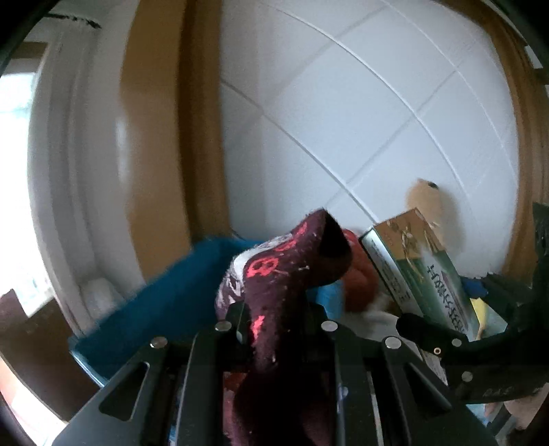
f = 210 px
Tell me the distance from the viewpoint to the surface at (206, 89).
about 22.2 in
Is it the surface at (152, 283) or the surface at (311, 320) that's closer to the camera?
the surface at (311, 320)
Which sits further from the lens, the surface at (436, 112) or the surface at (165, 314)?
the surface at (436, 112)
